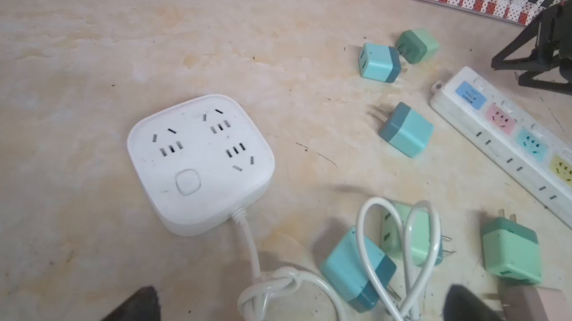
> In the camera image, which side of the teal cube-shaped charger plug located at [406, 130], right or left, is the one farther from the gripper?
Right
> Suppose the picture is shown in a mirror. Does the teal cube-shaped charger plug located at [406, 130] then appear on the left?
Yes
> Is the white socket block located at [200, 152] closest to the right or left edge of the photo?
Left
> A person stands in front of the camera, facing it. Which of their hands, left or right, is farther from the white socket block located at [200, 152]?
Left
